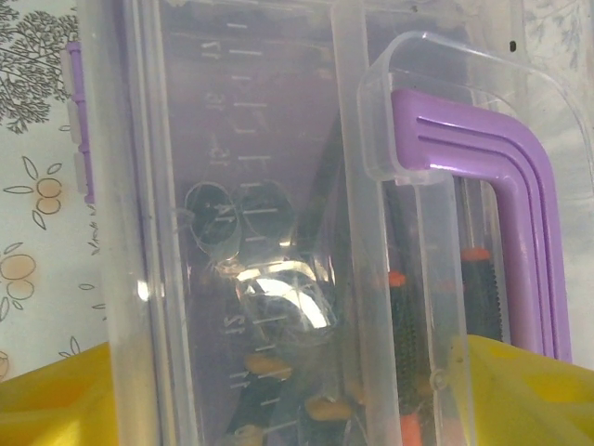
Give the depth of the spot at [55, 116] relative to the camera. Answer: 0.165 metres
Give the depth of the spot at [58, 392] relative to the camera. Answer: 0.071 metres
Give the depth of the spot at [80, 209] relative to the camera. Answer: 0.168 metres
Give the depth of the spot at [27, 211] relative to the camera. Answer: 0.160 metres
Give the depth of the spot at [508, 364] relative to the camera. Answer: 0.075 metres
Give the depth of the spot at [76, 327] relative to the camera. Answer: 0.165 metres
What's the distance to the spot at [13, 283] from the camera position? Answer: 0.157 metres
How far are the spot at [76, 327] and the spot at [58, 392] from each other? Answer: 0.111 metres
